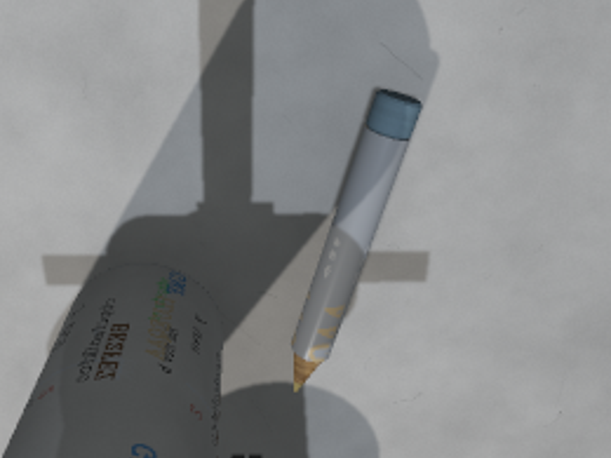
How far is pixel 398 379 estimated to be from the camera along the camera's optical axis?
11.56 inches

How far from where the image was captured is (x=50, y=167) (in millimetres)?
235

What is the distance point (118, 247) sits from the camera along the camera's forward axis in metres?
0.252

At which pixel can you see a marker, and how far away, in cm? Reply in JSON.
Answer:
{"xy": [353, 229], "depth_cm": 23.9}

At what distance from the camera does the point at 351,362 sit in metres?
0.288

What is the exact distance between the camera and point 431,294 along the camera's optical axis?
275 mm

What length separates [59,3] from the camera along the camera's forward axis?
8.25 inches

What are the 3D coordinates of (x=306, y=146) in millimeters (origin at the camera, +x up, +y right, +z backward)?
(32, 0, -241)

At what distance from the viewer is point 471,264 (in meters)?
0.270

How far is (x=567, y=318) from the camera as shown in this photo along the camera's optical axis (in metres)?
0.286
